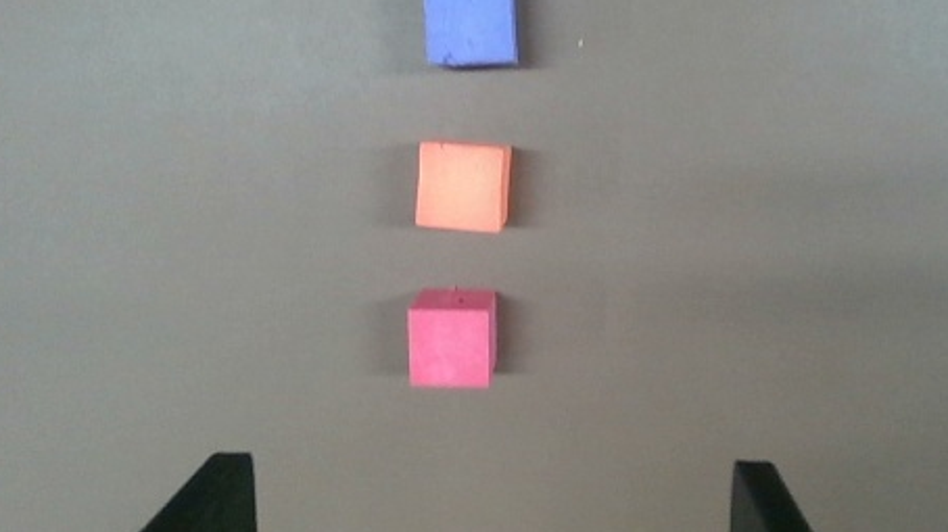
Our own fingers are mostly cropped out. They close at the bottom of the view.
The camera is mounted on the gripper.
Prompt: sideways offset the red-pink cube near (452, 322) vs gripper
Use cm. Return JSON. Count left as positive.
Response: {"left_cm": 5.9}

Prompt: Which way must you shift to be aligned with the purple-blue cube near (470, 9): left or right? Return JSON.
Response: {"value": "left"}

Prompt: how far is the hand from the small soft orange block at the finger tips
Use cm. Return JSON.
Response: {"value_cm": 43.2}

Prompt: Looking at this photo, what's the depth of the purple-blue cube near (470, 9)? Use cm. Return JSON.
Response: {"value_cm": 56.6}

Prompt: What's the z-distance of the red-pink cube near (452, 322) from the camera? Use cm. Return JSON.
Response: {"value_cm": 59.7}

